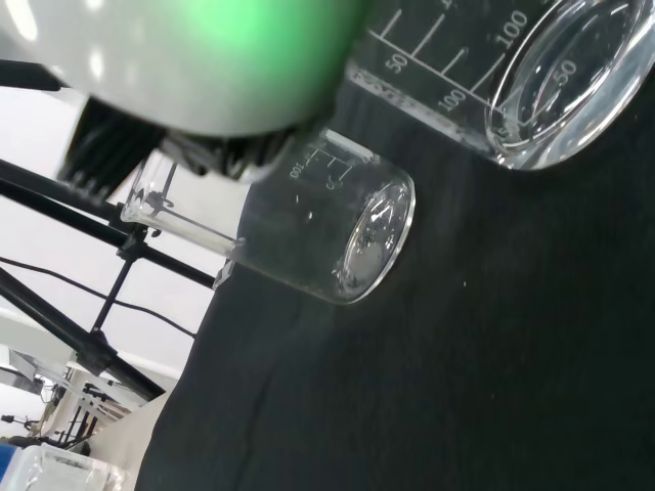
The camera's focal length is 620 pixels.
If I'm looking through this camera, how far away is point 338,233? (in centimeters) 25.7 centimeters.
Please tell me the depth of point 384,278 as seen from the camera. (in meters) It's 0.234 meters away.
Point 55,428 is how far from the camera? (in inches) It's 137.9 inches away.
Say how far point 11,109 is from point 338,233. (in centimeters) Close to 162.5 centimeters.
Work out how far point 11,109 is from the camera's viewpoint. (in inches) Somewhere near 63.7 inches.
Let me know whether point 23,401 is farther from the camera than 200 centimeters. yes
